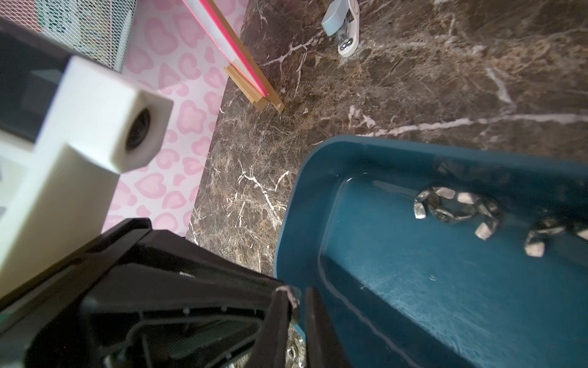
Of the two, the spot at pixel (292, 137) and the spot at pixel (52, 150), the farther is the spot at pixel (292, 137).
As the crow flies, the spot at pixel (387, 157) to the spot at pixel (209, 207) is 47.3 centimeters.
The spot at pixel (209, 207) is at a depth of 53.5 centimeters.
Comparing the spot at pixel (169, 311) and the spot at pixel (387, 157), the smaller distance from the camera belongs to the spot at pixel (169, 311).
